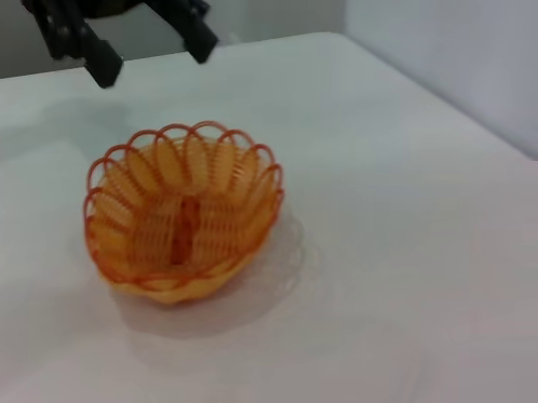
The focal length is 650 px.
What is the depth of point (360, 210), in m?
0.529
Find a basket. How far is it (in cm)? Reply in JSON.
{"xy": [184, 202], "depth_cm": 52.8}
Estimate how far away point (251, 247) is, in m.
0.435
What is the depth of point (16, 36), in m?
1.727
